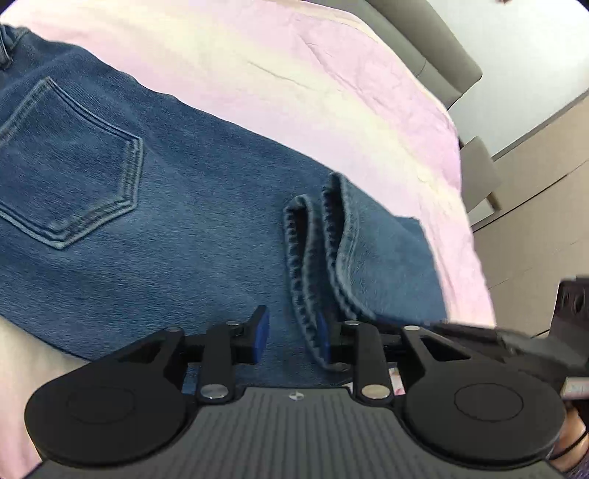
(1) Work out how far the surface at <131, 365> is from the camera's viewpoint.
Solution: 6.4 centimeters
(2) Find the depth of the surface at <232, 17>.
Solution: 45.0 centimeters
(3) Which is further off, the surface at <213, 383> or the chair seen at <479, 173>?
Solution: the chair seen at <479, 173>
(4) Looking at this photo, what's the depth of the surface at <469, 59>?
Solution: 99.4 centimeters
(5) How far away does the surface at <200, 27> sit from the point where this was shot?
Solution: 37.0 centimeters
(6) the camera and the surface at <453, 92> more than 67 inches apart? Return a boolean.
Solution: false
